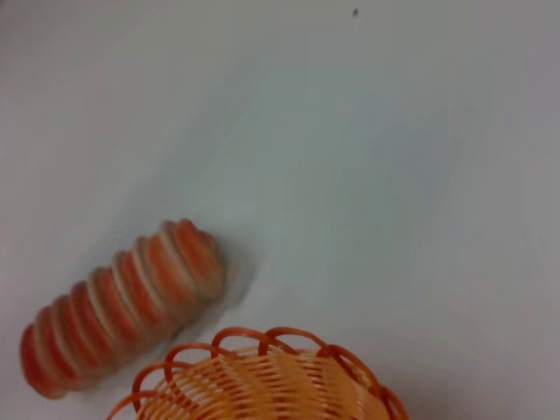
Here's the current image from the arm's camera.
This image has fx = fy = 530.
pixel column 18, row 267 camera range: 437 millimeters.
more remote of pixel column 247, row 53 and pixel column 500, row 259: Pixel column 247, row 53.
farther item, pixel column 477, row 388 vs pixel column 154, row 175: Pixel column 154, row 175.
camera proximity pixel column 70, row 134 vs pixel column 254, row 163: Pixel column 254, row 163.
true distance pixel column 500, row 259 to pixel column 477, row 388: 64 millimeters.
